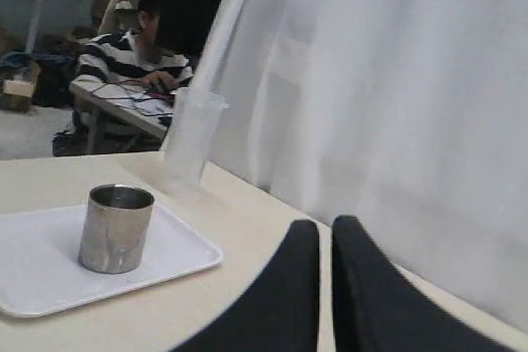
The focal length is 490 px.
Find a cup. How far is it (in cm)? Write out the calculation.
Pixel: (119, 209)
Edges: (106, 273), (124, 185)
Apparent size = sqrt((124 - 106)**2 + (273 - 185)**2) = 90 px
True size ~ 10.4 cm
Distance from the camera = focal length * true size / apparent size = 490 * 10.4 / 90 = 56.6 cm
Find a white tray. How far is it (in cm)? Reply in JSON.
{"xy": [35, 276], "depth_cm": 53.0}
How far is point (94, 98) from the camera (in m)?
1.34
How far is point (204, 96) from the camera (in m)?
0.86
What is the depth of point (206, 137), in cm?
81.5
